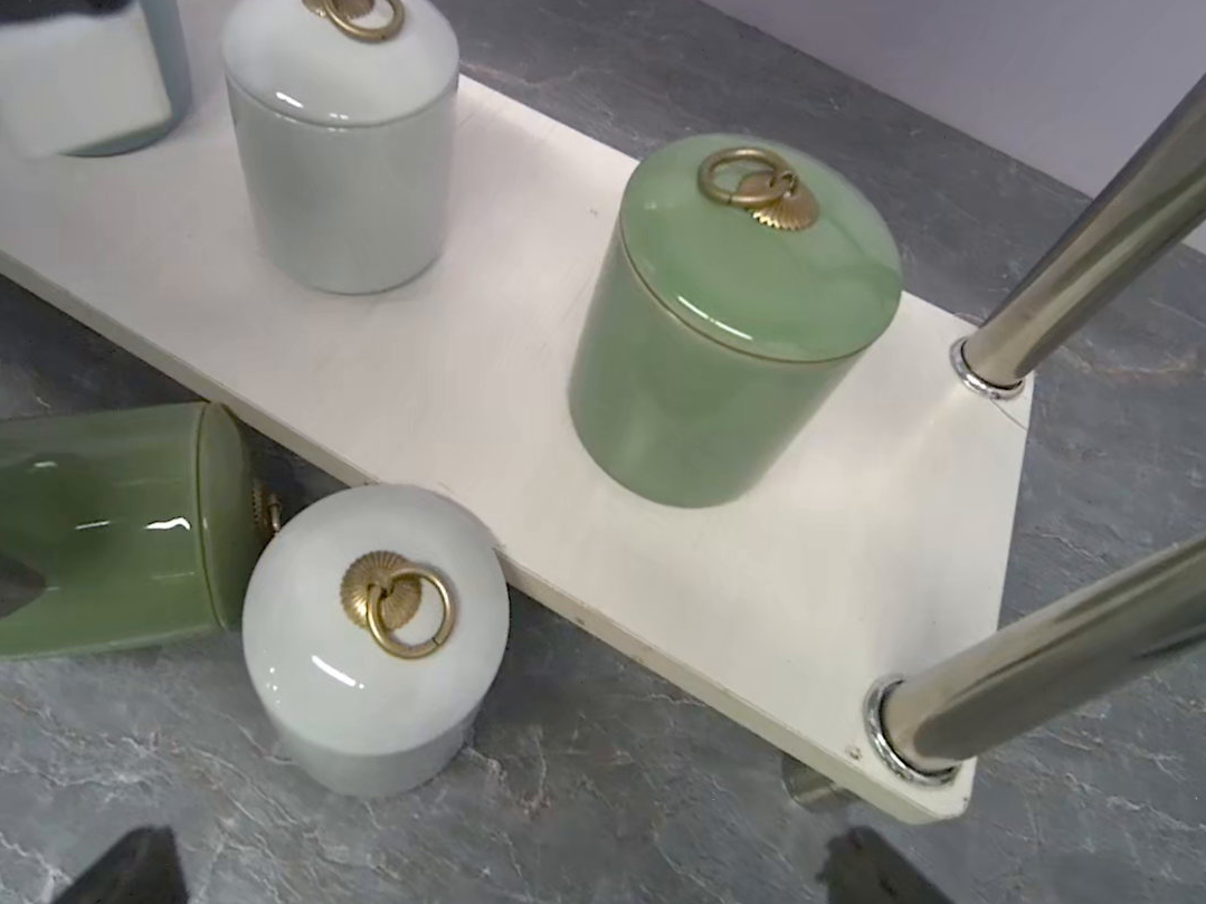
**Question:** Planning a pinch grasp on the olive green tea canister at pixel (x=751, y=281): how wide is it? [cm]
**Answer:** I'd put it at 7.2 cm.

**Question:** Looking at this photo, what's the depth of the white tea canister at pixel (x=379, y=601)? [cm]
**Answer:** The depth is 20.1 cm.

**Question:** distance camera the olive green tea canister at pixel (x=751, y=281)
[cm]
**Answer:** I'd estimate 19.4 cm.

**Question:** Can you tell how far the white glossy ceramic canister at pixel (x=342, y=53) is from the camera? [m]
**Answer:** It's roughly 0.225 m from the lens.

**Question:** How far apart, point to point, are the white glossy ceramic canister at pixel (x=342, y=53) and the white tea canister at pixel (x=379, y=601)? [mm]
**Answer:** Straight line: 151 mm.

